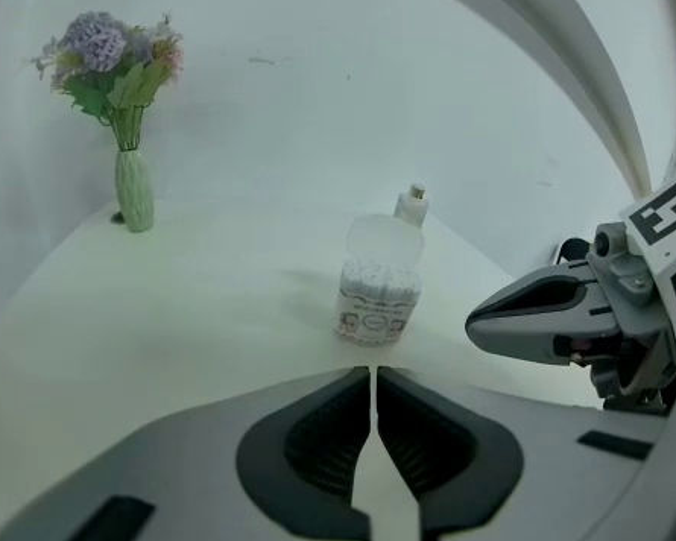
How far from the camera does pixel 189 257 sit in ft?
0.983

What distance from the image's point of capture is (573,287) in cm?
12.3

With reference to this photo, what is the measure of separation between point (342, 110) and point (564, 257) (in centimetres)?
146.0

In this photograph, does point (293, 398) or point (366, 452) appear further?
point (366, 452)

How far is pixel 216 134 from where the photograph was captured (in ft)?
1.276

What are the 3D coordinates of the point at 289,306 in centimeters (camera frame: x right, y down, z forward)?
(-5.6, 4.1, 26.6)

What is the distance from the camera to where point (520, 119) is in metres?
0.496

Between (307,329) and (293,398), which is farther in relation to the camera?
(307,329)

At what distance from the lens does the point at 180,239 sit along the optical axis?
1.073ft

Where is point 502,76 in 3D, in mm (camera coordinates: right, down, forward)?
(438, -536, 409)

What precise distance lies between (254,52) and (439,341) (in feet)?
1.842

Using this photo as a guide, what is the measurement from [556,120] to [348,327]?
1.031 meters

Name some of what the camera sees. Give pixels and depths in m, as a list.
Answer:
- container (380, 286): 0.189 m

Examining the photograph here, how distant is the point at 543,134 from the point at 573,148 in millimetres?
294

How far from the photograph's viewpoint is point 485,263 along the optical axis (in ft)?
1.340

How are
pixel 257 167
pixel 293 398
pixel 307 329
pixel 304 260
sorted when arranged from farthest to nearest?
pixel 257 167 > pixel 304 260 > pixel 307 329 > pixel 293 398

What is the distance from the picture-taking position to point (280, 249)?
1.149ft

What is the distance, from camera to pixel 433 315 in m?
0.279
